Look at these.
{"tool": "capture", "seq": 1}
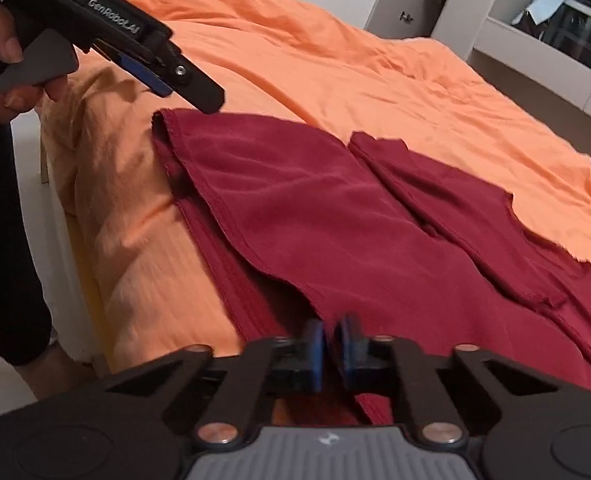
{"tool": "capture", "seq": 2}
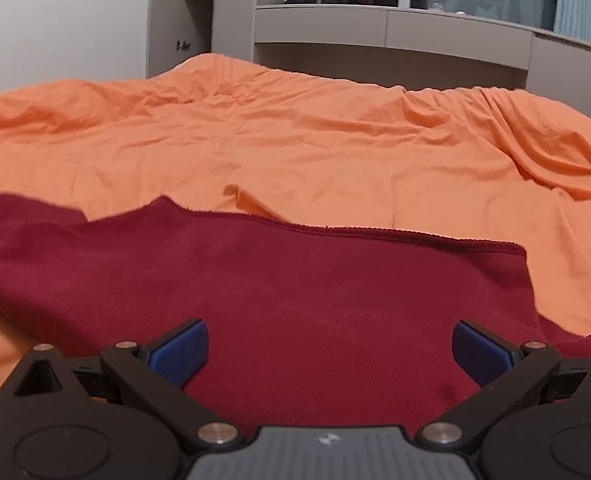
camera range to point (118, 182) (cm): 51
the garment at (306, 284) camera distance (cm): 28
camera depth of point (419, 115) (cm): 79
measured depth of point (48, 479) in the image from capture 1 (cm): 4
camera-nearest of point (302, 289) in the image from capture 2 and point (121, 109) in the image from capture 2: point (302, 289) in the image from capture 2
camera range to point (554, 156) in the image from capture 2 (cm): 63
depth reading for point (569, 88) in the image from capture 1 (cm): 138
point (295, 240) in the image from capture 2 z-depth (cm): 35
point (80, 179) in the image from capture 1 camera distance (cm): 30
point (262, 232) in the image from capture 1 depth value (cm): 20
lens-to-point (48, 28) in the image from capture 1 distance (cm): 16
